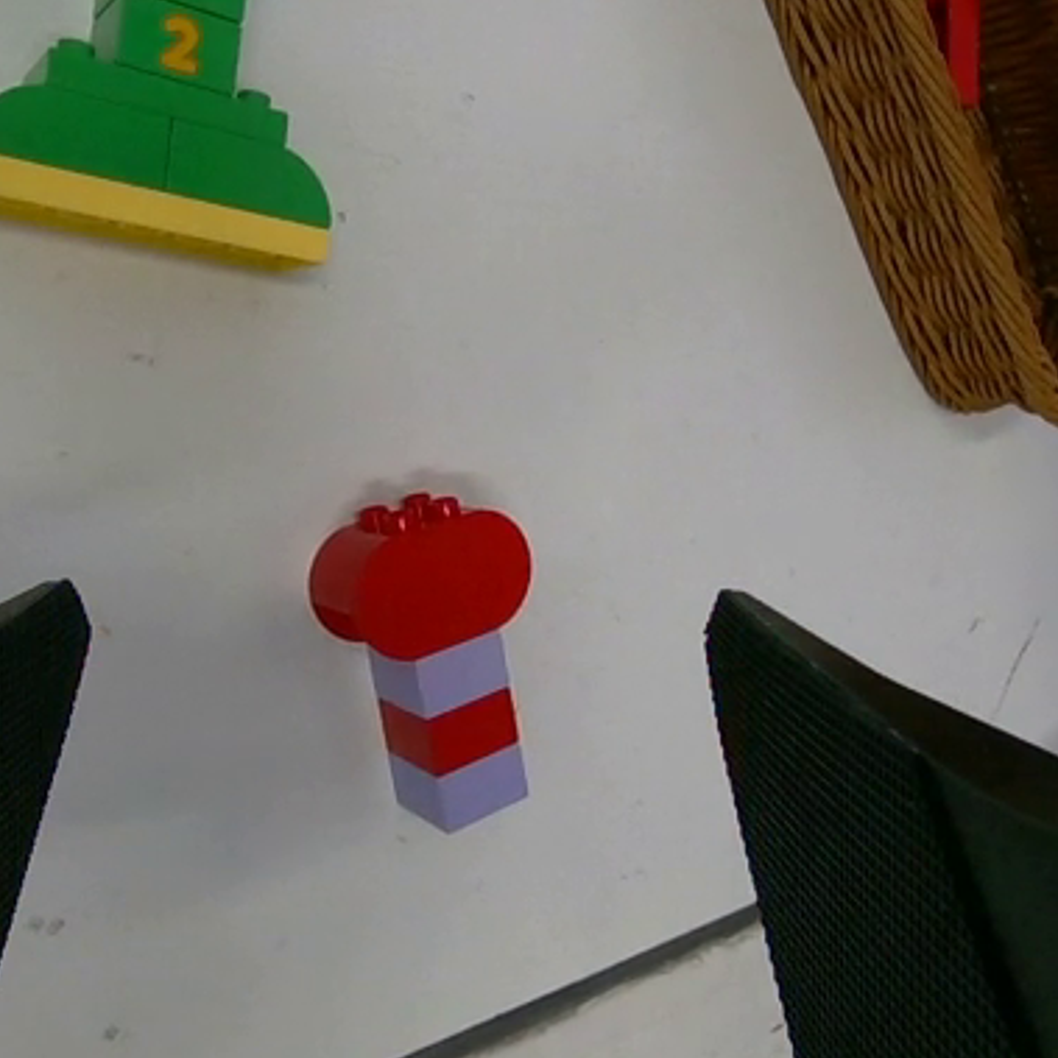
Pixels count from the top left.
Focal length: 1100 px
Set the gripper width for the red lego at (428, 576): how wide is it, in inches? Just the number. 1.7
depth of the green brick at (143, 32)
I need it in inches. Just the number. 10.6
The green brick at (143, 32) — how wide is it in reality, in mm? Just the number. 18
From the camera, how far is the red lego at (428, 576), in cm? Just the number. 32.0
